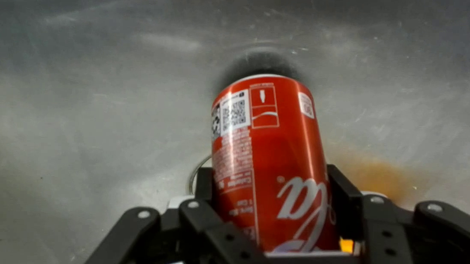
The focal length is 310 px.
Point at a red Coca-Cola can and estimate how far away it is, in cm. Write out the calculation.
Location: (267, 144)
Edge pixels: (213, 176), (324, 157)
Span in the image = √((324 - 213)² + (176 - 157)²) = 113 px
Physical span ≈ 5.1 cm
Distance = focal length · physical span / span in the image = 310 · 5.1 / 113 = 14.0 cm
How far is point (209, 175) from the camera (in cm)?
15.1
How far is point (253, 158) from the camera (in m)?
0.136
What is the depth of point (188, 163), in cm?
22.3
